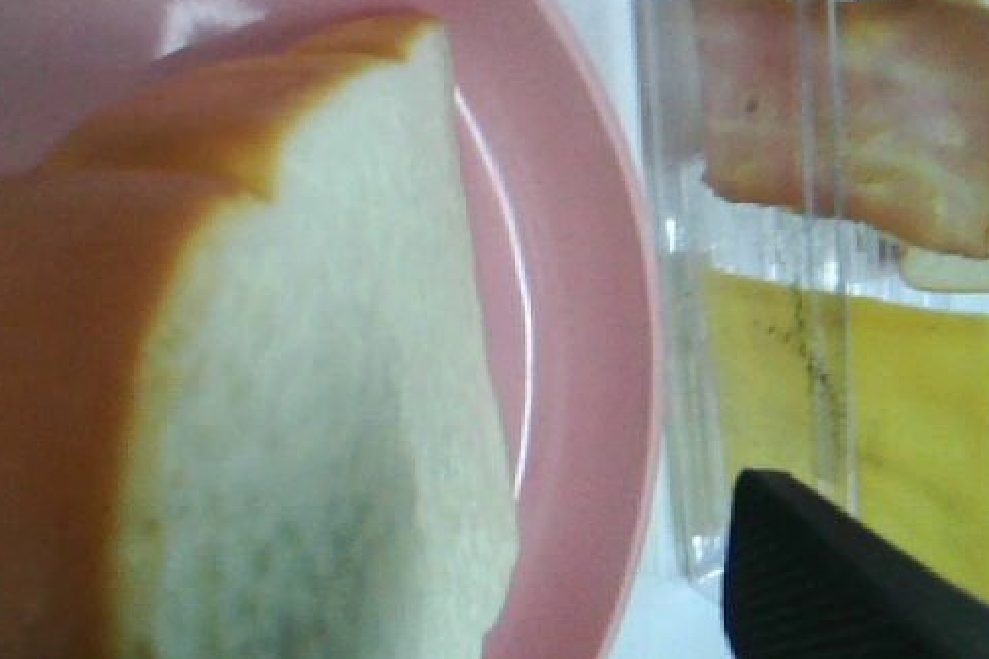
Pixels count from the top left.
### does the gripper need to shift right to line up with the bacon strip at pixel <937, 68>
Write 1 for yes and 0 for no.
1

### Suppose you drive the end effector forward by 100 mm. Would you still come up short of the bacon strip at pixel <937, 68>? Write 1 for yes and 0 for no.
0

